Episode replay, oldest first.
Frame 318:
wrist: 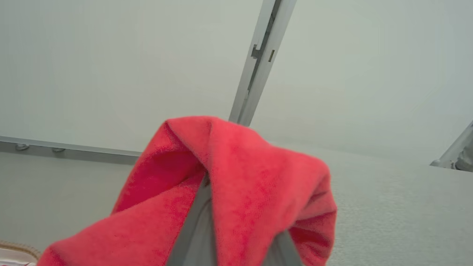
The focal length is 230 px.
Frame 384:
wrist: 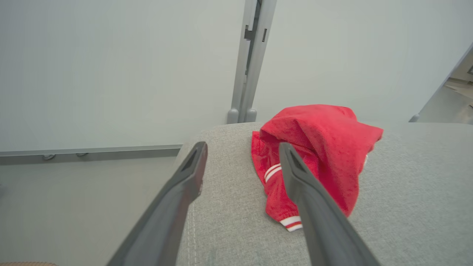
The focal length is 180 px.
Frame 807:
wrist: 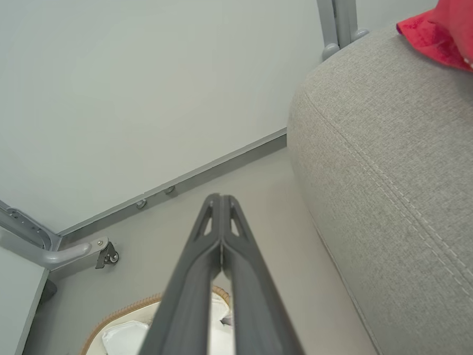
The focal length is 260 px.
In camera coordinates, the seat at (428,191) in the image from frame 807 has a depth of 18.8 cm.
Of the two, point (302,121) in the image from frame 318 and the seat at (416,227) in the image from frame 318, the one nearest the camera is the seat at (416,227) in the image from frame 318.
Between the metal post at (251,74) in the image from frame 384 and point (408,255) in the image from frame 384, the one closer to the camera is point (408,255) in the image from frame 384.
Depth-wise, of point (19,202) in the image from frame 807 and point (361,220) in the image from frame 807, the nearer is point (361,220) in the image from frame 807.
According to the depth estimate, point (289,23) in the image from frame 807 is 54.6 cm from the camera.
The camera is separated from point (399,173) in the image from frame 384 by 27.6 cm.
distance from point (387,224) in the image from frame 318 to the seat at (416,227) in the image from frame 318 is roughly 5.8 cm
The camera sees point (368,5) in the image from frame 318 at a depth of 61.4 cm.
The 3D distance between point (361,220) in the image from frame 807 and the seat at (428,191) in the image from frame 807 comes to 5.7 cm.
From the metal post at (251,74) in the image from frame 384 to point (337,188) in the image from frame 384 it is 48.1 cm.
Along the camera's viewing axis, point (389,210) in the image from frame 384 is 22.2 cm out.
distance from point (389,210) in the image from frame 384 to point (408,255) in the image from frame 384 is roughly 5.4 cm
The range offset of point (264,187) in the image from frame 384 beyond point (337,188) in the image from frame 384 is 7.0 cm.
